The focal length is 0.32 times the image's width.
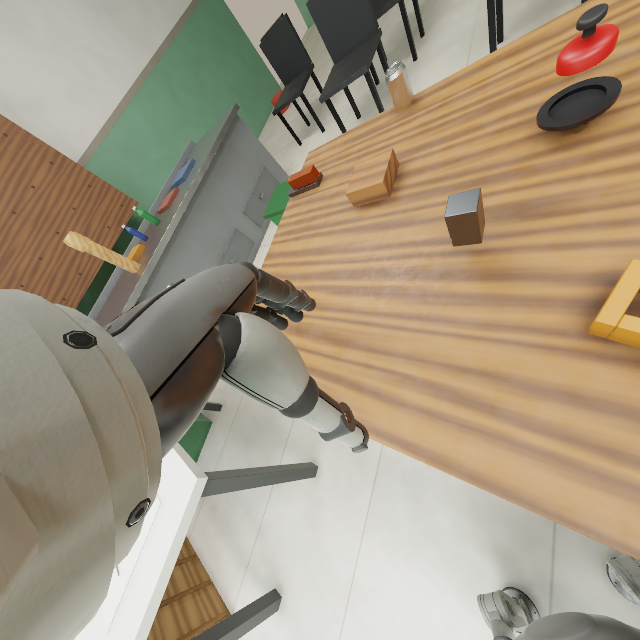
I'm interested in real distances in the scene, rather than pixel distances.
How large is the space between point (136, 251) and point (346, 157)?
7.254 ft

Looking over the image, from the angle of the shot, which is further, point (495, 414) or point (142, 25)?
point (142, 25)

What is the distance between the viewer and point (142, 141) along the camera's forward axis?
3.191m

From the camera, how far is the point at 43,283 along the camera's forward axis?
240.4 centimetres

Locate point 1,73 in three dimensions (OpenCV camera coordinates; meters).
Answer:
(-3.153, -2.440, 2.329)

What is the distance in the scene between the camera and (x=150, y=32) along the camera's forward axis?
3170mm

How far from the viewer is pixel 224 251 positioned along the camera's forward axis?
2.420 metres

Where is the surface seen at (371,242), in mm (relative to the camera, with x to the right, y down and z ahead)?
(151, -227, 688)

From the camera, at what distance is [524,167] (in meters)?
0.505

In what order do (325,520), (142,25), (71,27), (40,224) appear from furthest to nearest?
(142,25)
(71,27)
(40,224)
(325,520)

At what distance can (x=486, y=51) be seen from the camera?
5.753 ft

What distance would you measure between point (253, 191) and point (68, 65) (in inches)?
100.26

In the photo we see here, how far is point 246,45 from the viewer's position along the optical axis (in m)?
4.183

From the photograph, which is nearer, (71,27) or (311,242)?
(311,242)

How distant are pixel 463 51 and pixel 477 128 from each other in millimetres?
2245

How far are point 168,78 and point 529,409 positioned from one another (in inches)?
208.32

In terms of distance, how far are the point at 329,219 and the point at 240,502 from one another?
1776 mm

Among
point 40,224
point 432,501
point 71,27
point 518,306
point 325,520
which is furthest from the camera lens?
point 71,27

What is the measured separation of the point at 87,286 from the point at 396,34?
456.6 cm

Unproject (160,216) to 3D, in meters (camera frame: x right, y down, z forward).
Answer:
(-1.646, -1.068, 2.428)

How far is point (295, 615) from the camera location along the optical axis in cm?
109.7

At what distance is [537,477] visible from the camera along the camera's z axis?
1.079 feet

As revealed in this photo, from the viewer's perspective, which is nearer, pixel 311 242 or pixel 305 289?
pixel 305 289
